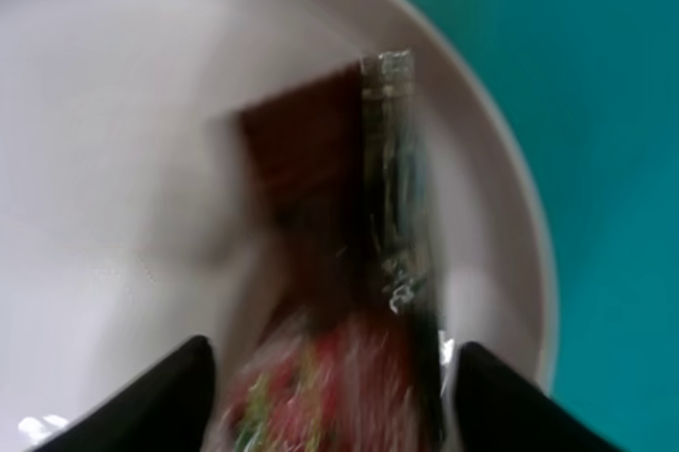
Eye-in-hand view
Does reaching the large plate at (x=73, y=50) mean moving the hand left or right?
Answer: left
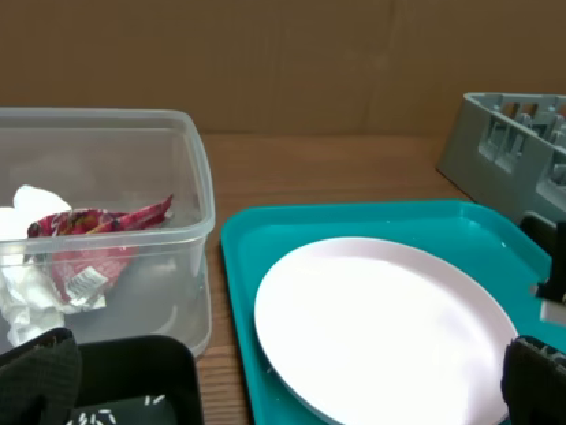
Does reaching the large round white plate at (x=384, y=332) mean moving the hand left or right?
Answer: right
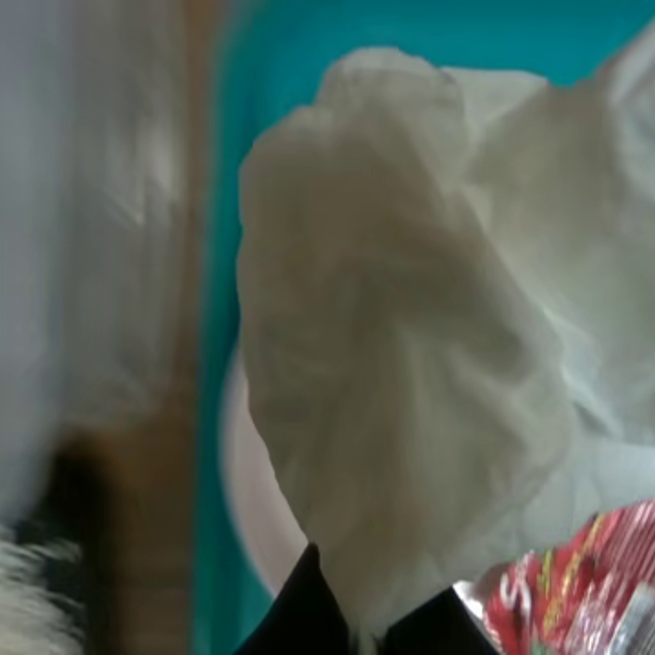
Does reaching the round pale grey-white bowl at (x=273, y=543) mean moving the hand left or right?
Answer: left
